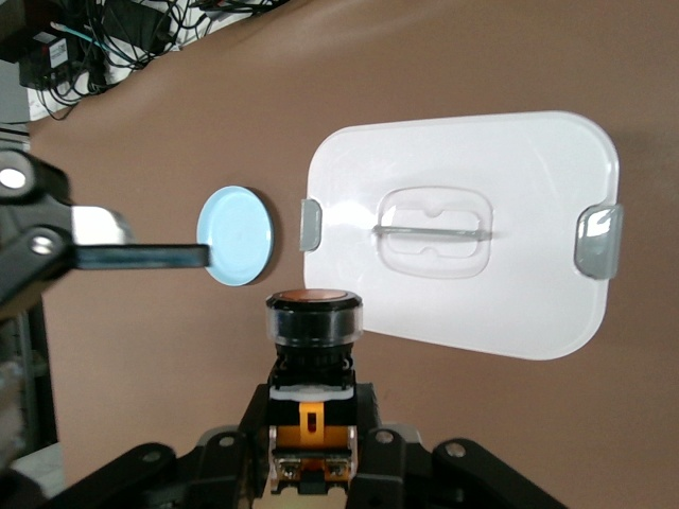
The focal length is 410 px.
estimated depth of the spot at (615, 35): 18.8 inches
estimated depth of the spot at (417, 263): 17.7 inches
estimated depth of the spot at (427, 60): 23.0 inches
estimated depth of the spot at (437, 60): 22.7 inches
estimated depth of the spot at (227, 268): 30.6 inches
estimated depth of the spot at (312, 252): 20.1 inches
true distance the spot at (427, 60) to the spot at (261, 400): 22.5 inches
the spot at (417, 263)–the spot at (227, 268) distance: 17.5 inches
